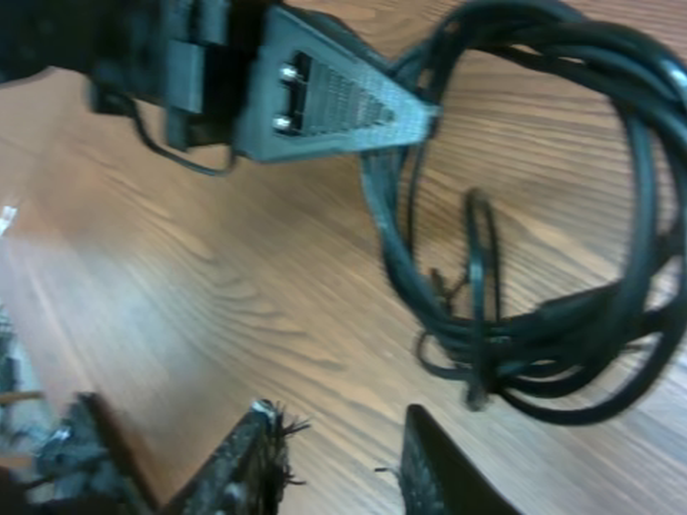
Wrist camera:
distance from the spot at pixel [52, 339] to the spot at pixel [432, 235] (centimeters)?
around 49.9cm
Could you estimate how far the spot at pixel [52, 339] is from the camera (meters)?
around 0.575m
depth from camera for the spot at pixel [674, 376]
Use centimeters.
around 24.8cm
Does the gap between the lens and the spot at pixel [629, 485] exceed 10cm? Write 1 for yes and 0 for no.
1
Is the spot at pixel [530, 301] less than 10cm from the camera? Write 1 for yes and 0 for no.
0
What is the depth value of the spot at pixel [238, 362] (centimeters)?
around 41.1cm
